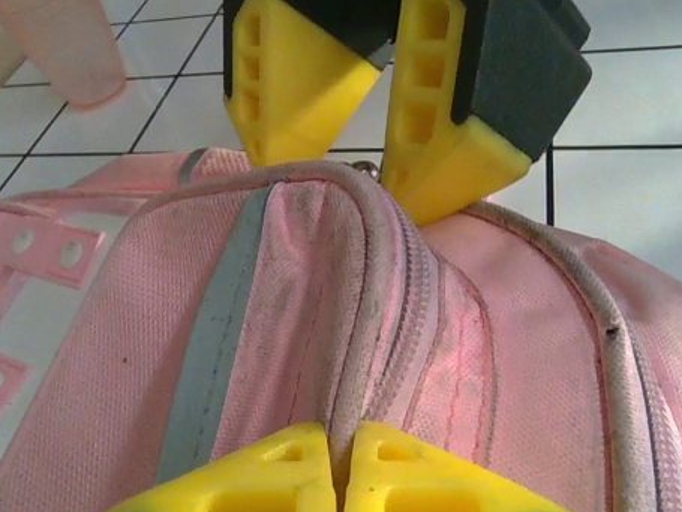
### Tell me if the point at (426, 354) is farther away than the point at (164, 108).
No

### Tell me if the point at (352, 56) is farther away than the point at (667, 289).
Yes

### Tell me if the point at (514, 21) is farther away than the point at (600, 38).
No

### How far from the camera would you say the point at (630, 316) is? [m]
0.123 m, roughly.

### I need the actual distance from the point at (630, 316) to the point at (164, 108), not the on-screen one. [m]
approx 0.428 m

